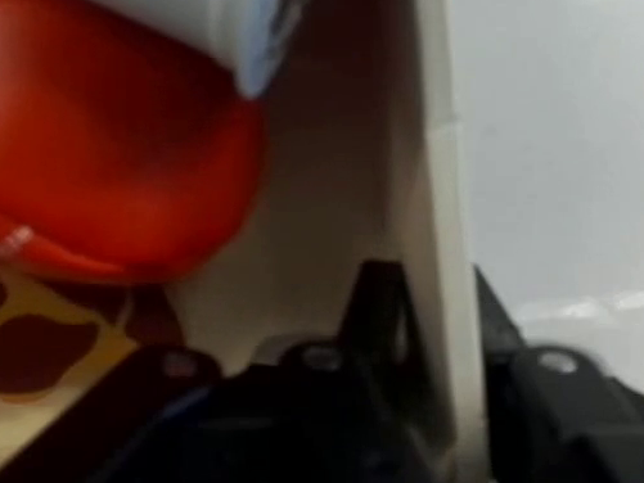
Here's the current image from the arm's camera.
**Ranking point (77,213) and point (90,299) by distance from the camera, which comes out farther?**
Point (90,299) is further.

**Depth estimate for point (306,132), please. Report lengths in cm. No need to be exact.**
Somewhere near 19 centimeters.

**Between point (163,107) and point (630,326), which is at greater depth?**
point (630,326)

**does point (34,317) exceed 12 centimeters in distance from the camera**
yes

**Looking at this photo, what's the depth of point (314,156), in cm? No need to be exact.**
The camera is 19 centimeters from point (314,156).

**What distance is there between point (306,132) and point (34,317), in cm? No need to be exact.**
Approximately 7 centimeters.

